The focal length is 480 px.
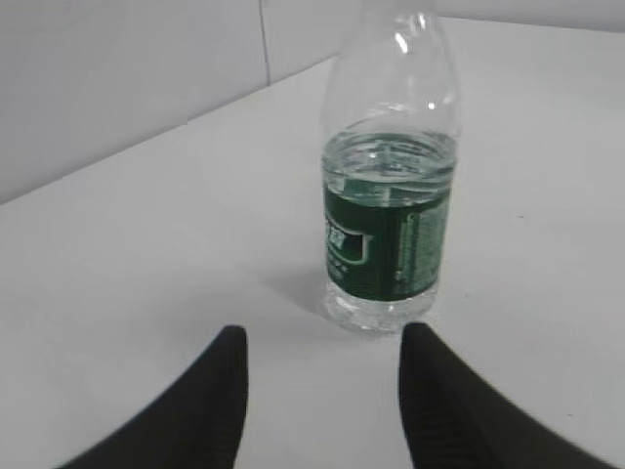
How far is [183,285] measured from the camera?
0.892 ft

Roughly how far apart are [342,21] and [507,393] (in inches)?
21.53

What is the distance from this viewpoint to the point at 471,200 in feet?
1.09

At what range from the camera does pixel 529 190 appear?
0.34 m

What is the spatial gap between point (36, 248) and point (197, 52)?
25.0 centimetres

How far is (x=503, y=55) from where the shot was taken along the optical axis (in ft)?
1.98

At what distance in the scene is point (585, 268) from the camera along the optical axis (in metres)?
0.27

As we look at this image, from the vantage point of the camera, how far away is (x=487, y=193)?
0.34 metres

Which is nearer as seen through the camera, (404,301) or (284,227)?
(404,301)

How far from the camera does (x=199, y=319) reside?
0.25m

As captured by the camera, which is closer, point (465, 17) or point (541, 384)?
point (541, 384)

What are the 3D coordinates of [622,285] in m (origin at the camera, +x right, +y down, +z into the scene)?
(0.163, 0.036, 0.256)

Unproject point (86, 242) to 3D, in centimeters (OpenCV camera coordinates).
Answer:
(-14.6, 1.6, 31.2)

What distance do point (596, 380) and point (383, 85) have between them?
0.41 meters

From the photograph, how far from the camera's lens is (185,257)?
11.55 inches

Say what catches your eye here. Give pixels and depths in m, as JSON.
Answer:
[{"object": "bottle", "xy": [390, 195], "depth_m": 0.201}]

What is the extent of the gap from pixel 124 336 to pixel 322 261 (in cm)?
11.4

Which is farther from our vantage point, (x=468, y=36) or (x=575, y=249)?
(x=468, y=36)
